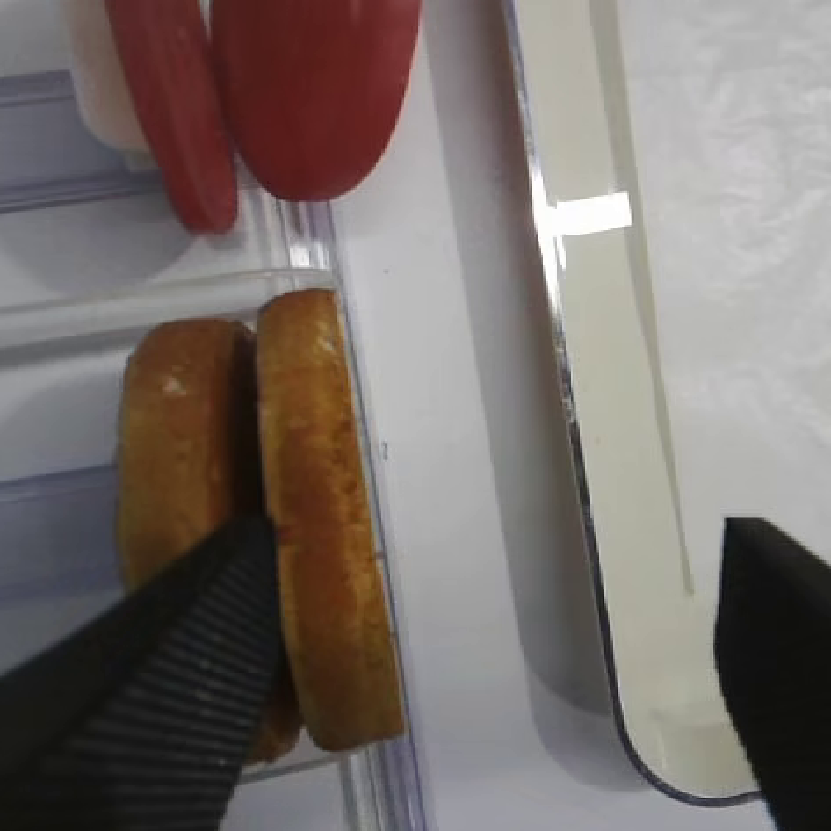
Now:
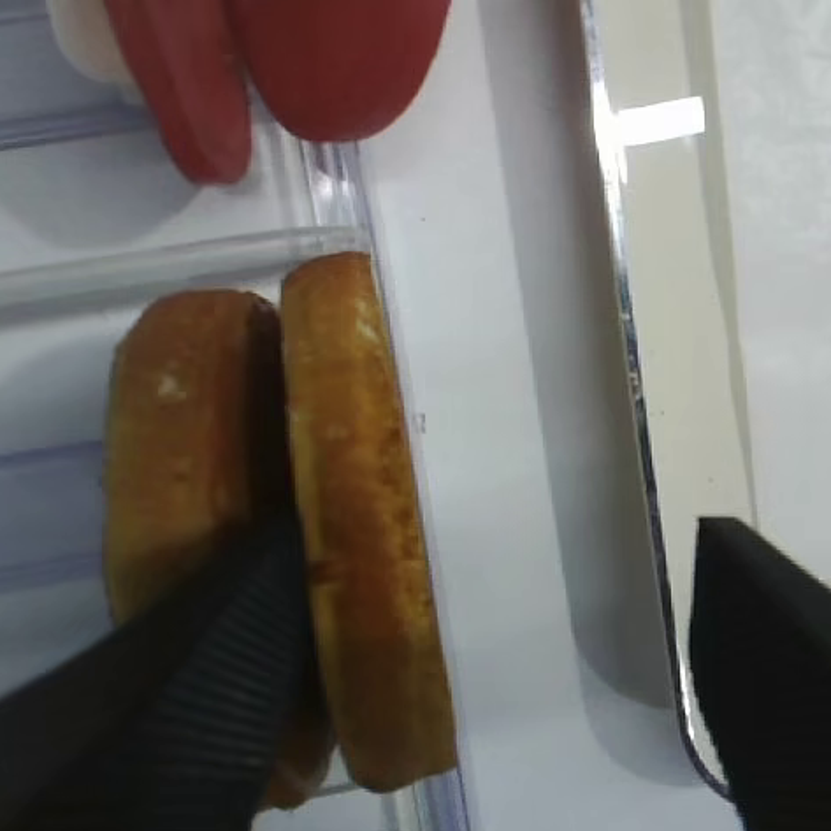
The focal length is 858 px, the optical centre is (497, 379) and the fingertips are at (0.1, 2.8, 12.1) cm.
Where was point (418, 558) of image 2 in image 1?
[362, 522]
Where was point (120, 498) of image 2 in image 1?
[133, 474]
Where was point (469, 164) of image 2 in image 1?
[426, 223]
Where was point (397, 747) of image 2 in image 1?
[348, 694]
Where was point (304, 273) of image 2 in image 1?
[277, 302]
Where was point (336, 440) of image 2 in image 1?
[297, 429]
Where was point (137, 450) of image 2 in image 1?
[148, 435]
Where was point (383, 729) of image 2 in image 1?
[334, 676]
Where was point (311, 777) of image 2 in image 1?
[285, 739]
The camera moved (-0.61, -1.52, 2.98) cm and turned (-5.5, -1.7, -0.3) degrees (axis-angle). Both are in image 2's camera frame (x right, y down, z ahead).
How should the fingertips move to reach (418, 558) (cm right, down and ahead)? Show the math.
Same point in image 1: (362, 522)
Lens distortion: small
Corrected for the turn = (362, 522) rotated by (5.5, 1.7, 0.3) degrees = (389, 437)
Parallax in y = 437 - 558 = -121 px
Pixels from centre = 437 - 379 = 58 px
Depth = (focal length * move down - pixels from centre * move ahead) / parallax = (858 * (-1.52) - 58 * 2.98) / (-121) = (-1304.16 - 172.84) / (-121) = -1477 / (-121) = 12.2 cm
Right of the camera = (x - centre x) * depth / focal length = (418 - 497) * 12.2 / 858 = -1.1 cm
Down from the camera = (y - centre y) * depth / focal length = (558 - 379) * 12.2 / 858 = 2.5 cm
From the fingertips = (right, down, depth) - fingertips = (-1.1, 2.5, 12.2) - (0.1, 2.8, 12.1) = (-1.2, -0.3, 0.1) cm
Between the fingers? yes
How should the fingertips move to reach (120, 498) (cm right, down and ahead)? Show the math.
Same point in image 1: (133, 474)
Lens distortion: small
Corrected for the turn = (133, 474) rotated by (5.5, 1.7, 0.3) degrees = (164, 389)
Parallax in y = 389 - 498 = -109 px
Pixels from centre = 389 - 379 = 10 px
Depth = (focal length * move down - pixels from centre * move ahead) / parallax = (858 * (-1.52) - 10 * 2.98) / (-109) = (-1304.16 - 29.8) / (-109) = -1333.96 / (-109) = 12.2 cm
Right of the camera = (x - centre x) * depth / focal length = (120 - 497) * 12.2 / 858 = -5.4 cm
Down from the camera = (y - centre y) * depth / focal length = (498 - 379) * 12.2 / 858 = 1.7 cm
From the fingertips = (right, down, depth) - fingertips = (-5.4, 1.7, 12.2) - (0.1, 2.8, 12.1) = (-5.5, -1.1, 0.1) cm
Between the fingers? no
